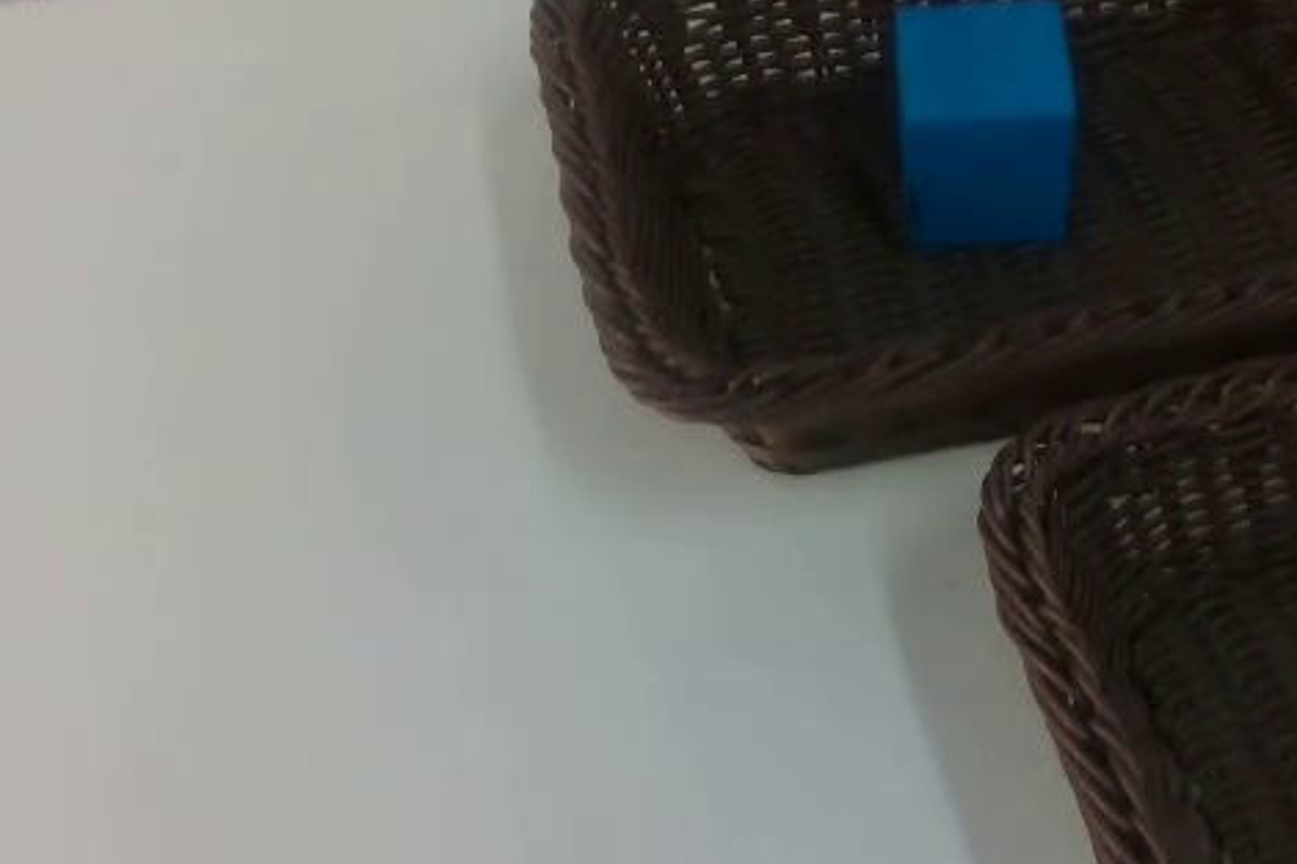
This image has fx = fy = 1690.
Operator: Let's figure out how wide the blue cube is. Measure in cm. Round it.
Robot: That'd be about 5 cm.
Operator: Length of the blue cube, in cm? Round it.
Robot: 7 cm.
